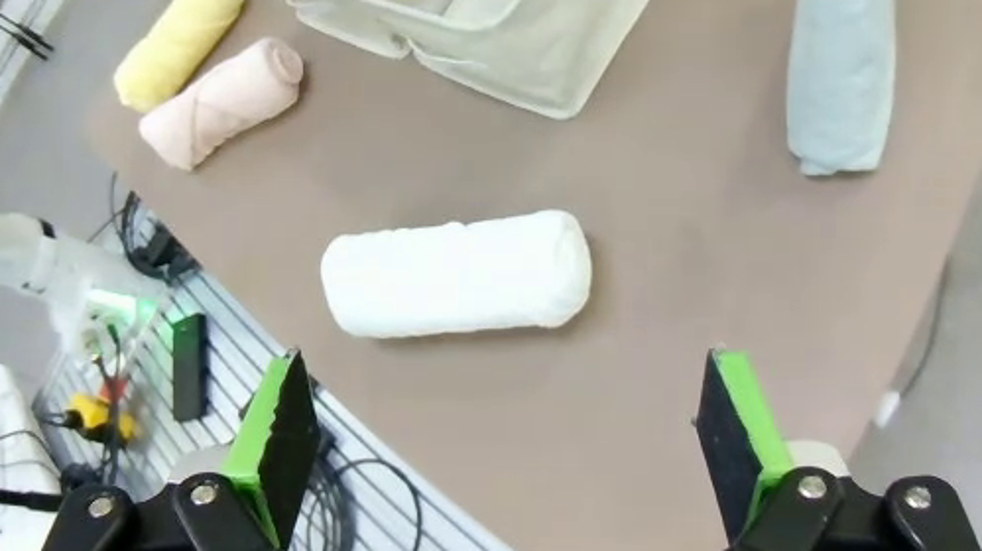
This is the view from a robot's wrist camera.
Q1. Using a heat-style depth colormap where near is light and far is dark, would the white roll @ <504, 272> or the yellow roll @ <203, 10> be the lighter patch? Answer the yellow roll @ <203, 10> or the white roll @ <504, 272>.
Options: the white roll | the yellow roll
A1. the white roll

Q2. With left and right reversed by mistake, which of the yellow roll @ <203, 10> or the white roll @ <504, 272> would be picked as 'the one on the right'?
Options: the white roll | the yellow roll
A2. the yellow roll

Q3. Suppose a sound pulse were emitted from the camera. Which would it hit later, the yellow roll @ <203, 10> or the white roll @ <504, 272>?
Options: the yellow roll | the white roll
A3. the yellow roll

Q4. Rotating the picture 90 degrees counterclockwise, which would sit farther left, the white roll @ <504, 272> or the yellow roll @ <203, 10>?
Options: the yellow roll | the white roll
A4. the yellow roll

